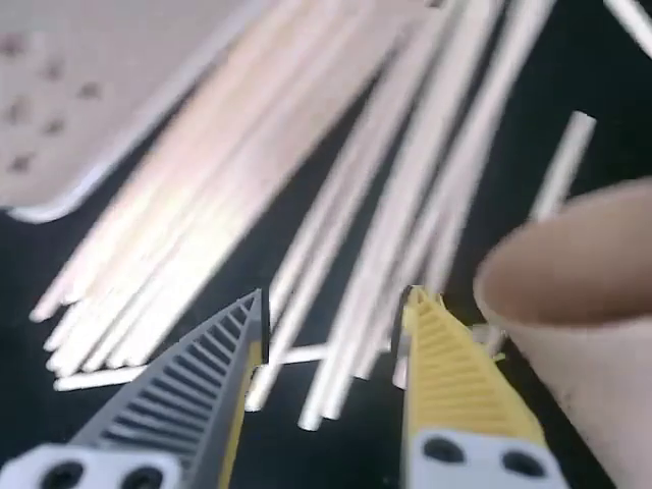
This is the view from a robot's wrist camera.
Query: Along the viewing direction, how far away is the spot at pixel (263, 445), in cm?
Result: I'd estimate 18.3 cm.
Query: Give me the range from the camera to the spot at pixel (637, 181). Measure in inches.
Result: The camera is 6.7 in from the spot at pixel (637, 181).
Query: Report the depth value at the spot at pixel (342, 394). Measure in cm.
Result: Roughly 17.5 cm.
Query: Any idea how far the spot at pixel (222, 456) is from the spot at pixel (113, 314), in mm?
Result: Somewhere around 114 mm.
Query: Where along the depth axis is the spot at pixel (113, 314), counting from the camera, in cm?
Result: It's 18.4 cm away.
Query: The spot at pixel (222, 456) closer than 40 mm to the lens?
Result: no
